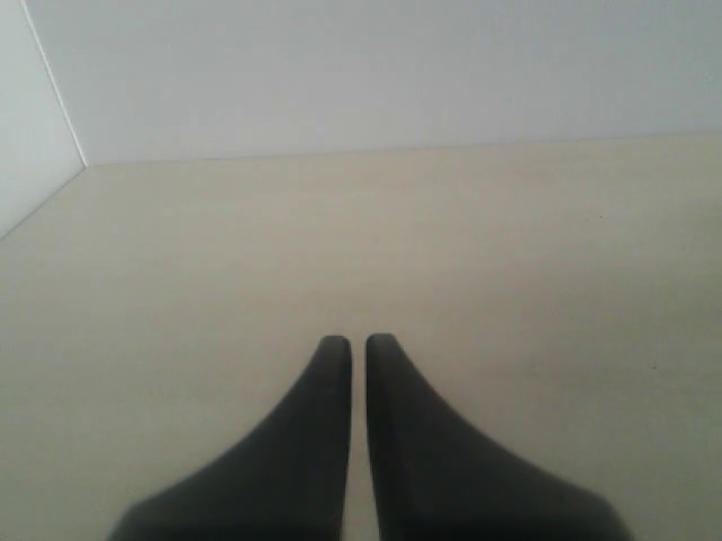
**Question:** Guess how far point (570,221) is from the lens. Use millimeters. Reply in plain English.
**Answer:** Judging by eye, point (570,221) is 512 mm from the camera.

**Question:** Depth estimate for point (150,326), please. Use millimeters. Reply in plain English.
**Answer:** The z-distance from the camera to point (150,326) is 438 mm.

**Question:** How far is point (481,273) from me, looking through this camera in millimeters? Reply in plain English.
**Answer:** Point (481,273) is at a depth of 457 mm.

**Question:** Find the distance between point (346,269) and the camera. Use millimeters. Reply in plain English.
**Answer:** Point (346,269) lies at roughly 479 mm from the camera.

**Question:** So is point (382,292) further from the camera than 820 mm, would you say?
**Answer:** nope

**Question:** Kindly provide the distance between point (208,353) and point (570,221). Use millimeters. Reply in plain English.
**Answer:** The distance separating point (208,353) and point (570,221) is roughly 337 mm.

